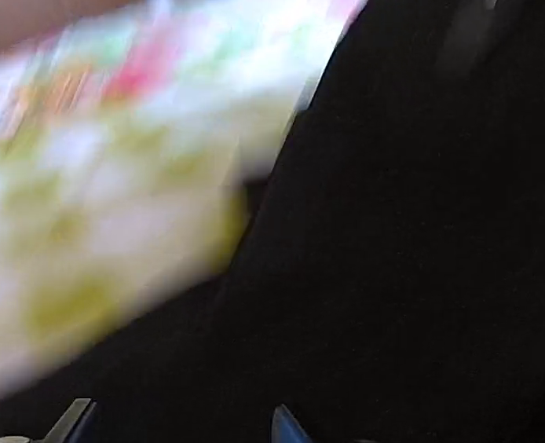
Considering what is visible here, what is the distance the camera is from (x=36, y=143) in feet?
1.942

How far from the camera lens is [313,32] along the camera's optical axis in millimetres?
737

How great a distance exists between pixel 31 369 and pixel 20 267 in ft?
0.369

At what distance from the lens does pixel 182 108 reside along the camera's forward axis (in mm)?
565

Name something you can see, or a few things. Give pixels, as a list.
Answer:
- black pants (479,236)

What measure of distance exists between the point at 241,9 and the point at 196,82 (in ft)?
1.326

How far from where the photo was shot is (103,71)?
767 mm

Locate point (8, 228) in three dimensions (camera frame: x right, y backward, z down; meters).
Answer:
(-0.201, -0.421, 0.003)

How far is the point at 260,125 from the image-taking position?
1.585 ft

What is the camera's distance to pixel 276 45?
2.307 ft

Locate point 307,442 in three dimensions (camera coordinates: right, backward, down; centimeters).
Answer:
(0.7, -10.7, 4.2)

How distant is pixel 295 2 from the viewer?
915mm

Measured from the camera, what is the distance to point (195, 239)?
0.342 meters
